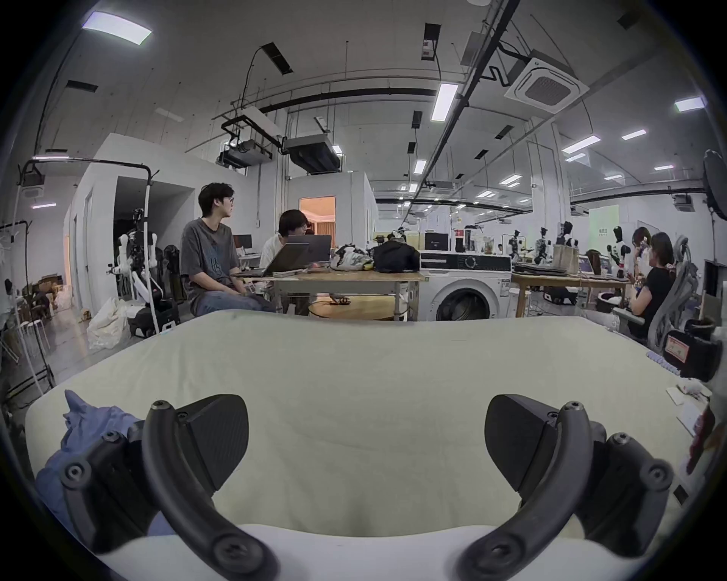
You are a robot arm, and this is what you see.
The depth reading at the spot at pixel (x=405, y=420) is 13.0 in.
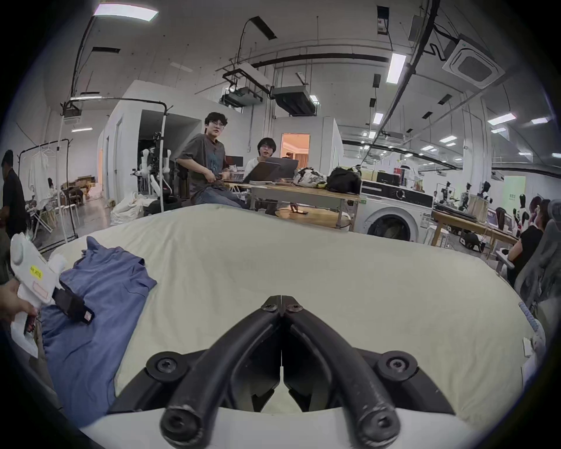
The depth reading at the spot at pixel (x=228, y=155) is 201.5 in.
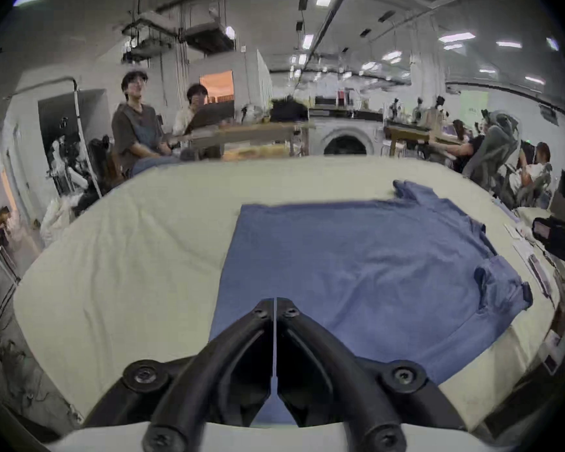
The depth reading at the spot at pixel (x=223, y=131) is 37.7 in.
